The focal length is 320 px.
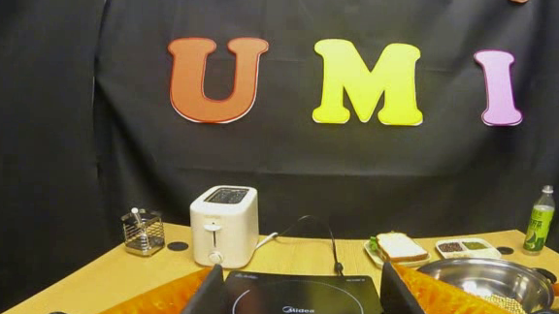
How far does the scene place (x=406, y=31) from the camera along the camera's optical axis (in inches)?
33.09

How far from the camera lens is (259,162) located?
0.906 m

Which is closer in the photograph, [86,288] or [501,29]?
[86,288]

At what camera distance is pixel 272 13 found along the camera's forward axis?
87.8cm

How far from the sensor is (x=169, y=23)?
88.3 centimetres

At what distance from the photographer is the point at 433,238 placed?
0.778 meters

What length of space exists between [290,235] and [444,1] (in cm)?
101.5

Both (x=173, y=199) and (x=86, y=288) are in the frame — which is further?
(x=173, y=199)

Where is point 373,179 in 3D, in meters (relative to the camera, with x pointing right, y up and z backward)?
(0.272, -0.079, -0.876)

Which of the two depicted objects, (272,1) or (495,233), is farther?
(272,1)

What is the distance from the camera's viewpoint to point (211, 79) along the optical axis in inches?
35.28

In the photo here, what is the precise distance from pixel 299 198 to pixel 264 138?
224 mm

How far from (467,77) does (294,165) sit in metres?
0.628

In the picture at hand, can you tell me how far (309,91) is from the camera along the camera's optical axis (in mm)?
885

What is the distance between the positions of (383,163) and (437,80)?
1.106ft

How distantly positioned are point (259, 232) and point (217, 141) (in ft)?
1.076

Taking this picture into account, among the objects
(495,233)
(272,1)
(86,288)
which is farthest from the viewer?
(272,1)

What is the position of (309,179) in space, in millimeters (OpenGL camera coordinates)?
(86, -76, -899)

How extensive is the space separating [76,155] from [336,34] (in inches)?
35.65

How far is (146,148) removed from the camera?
905mm

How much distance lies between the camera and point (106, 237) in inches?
34.36

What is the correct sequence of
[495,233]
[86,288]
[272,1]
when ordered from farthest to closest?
[272,1]
[495,233]
[86,288]

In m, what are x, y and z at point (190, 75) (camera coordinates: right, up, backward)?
(-0.274, 0.276, -0.883)
